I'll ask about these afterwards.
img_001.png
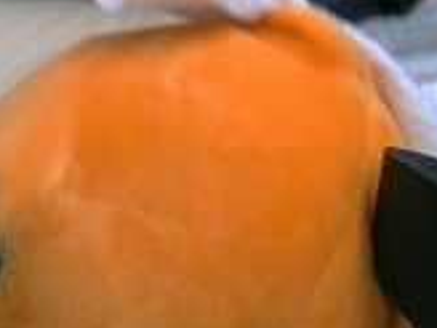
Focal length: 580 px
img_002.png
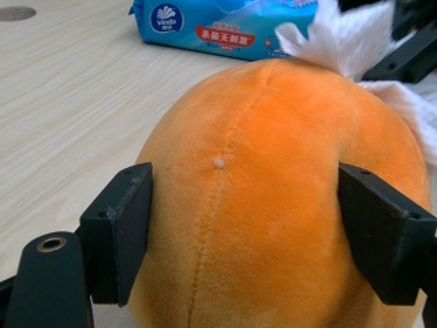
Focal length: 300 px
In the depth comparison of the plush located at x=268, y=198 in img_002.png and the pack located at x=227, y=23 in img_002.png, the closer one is the plush.
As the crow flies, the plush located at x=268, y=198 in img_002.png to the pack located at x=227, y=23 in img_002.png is 264 millimetres.
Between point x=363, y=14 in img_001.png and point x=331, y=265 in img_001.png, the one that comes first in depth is point x=331, y=265 in img_001.png.
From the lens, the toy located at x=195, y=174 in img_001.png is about 87 millimetres away.
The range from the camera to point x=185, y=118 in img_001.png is 90 millimetres.
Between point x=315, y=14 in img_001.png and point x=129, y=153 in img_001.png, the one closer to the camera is point x=129, y=153 in img_001.png.
